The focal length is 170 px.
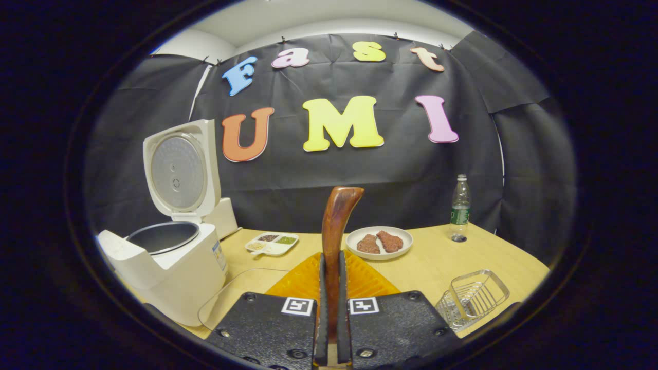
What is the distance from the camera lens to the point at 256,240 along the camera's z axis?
0.502 metres

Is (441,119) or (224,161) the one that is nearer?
(441,119)

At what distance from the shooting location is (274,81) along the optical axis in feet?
2.145

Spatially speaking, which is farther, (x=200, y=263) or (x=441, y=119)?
(x=441, y=119)

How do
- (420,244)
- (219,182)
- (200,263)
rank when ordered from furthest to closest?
(420,244) → (219,182) → (200,263)

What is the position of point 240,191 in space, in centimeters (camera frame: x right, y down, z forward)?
(-41.7, 1.9, 68.5)

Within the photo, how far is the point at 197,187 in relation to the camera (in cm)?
25.4

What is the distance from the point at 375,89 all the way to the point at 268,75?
579 mm

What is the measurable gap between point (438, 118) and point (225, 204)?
1002 millimetres

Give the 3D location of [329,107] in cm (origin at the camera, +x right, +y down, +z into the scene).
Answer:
(-0.4, -41.2, 65.5)

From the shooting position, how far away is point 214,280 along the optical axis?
19.0cm

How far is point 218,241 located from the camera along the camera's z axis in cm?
25.3

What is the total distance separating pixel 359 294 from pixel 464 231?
498mm

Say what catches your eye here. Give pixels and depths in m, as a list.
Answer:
- wooden spoon (337,221): 0.122 m

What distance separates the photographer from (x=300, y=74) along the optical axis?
2.116ft

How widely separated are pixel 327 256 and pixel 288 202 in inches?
23.26

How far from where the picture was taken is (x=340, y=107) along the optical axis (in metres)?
0.654

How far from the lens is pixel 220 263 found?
233 millimetres
